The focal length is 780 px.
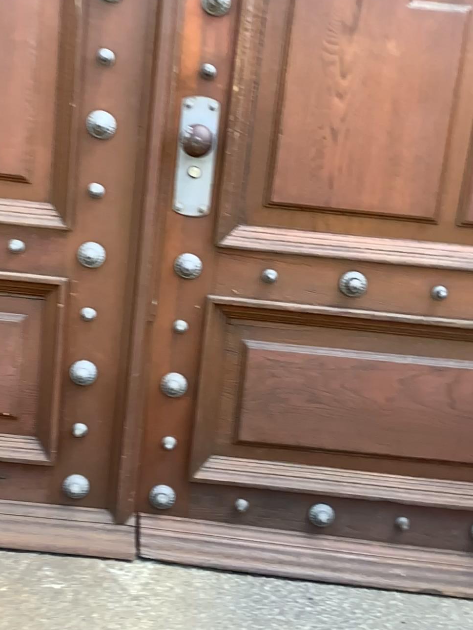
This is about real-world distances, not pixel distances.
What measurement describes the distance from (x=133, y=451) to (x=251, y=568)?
0.40m

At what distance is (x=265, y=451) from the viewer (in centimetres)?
199

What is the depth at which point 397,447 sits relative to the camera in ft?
6.53

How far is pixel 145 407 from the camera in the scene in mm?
1927

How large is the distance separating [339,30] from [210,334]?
2.54 feet

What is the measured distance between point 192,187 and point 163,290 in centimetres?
25

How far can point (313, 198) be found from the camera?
186 cm

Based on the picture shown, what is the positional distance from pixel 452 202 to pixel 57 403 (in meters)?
1.08

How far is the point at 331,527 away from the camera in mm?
2014

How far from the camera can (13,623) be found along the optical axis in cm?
164

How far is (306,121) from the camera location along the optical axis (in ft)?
5.96

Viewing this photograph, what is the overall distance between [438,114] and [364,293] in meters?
0.45

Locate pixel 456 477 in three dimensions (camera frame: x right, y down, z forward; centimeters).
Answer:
(55, 40, 201)

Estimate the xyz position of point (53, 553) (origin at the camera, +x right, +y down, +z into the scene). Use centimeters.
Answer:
(-44, 58, 191)

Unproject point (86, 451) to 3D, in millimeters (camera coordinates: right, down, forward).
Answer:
(-378, 342, 1968)

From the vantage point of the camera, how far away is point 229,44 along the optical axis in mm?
1763

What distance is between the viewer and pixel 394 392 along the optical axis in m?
1.96

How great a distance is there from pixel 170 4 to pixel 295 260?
662 millimetres
